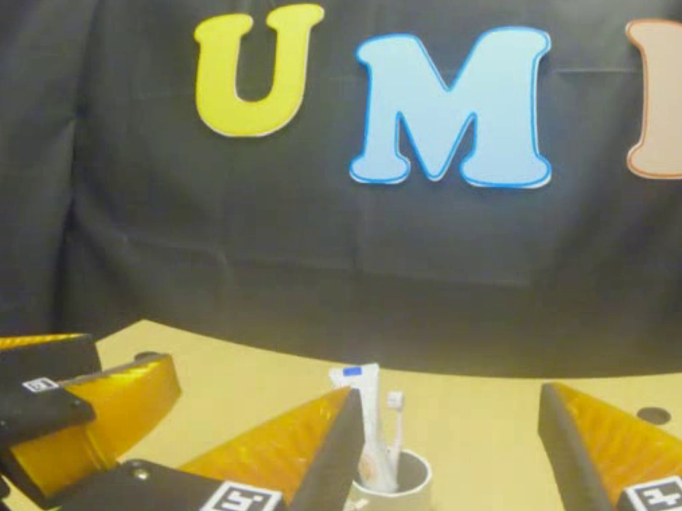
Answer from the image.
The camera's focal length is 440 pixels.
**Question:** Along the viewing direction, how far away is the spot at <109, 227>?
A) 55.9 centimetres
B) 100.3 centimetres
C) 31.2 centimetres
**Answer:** B

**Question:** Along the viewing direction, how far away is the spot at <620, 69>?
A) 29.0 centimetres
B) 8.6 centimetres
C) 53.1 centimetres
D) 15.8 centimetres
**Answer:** C

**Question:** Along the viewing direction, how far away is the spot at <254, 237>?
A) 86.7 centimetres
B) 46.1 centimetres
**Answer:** A

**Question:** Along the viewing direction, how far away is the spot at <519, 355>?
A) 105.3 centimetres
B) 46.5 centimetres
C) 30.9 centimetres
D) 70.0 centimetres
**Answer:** D

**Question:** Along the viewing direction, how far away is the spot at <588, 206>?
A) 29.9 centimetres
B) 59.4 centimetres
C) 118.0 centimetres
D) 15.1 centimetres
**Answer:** B

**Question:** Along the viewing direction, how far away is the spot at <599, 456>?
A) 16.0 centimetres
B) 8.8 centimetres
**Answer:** B

